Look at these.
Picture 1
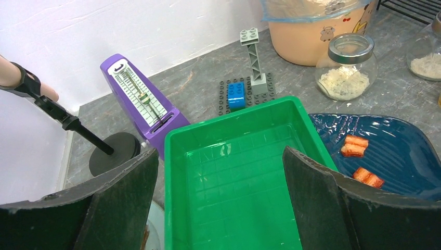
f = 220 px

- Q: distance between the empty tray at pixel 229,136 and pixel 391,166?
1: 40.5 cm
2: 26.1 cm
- 2: 26.1 cm
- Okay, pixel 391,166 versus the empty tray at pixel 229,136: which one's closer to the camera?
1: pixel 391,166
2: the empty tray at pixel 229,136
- 1: pixel 391,166
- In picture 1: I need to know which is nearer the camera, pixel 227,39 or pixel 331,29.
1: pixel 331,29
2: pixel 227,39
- 1: pixel 331,29
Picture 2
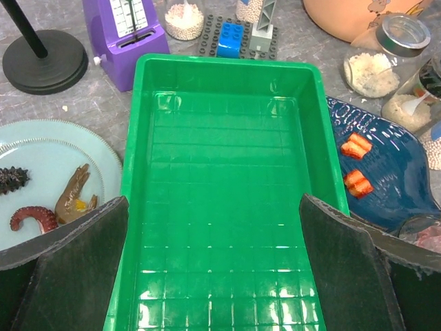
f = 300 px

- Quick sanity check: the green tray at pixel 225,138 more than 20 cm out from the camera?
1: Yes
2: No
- 1: Yes
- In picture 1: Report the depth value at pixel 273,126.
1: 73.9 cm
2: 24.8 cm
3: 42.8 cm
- 3: 42.8 cm
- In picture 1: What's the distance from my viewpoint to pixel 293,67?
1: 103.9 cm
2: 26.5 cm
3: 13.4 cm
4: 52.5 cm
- 4: 52.5 cm
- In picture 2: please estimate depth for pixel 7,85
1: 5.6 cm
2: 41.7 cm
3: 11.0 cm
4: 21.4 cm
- 2: 41.7 cm
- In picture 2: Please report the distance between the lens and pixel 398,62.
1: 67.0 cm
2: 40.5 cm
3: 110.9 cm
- 2: 40.5 cm
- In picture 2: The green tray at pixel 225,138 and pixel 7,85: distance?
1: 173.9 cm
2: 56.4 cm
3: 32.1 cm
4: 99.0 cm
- 3: 32.1 cm
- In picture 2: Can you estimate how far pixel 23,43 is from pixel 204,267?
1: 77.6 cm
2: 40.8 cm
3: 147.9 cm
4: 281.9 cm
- 2: 40.8 cm
